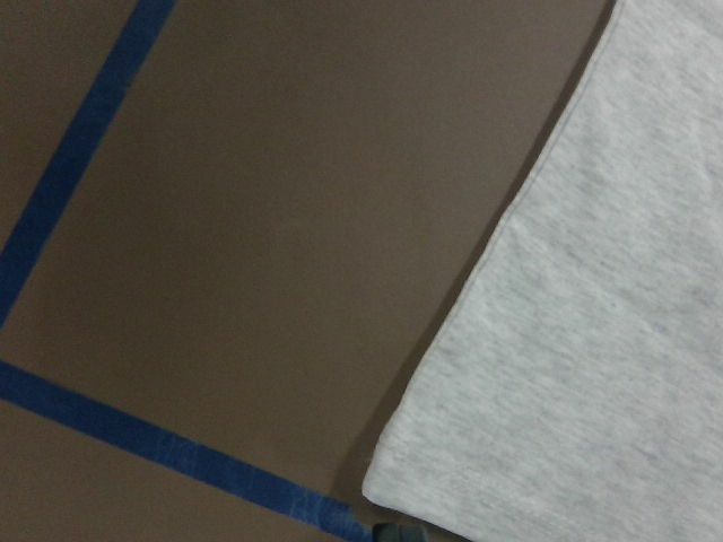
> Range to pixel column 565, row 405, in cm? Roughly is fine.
18
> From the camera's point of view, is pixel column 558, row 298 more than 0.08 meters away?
yes
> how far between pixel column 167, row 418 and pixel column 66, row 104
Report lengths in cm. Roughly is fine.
10
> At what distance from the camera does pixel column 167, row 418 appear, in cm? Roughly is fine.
16
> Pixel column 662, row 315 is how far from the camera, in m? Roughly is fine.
0.18
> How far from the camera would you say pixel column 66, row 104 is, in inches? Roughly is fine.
6
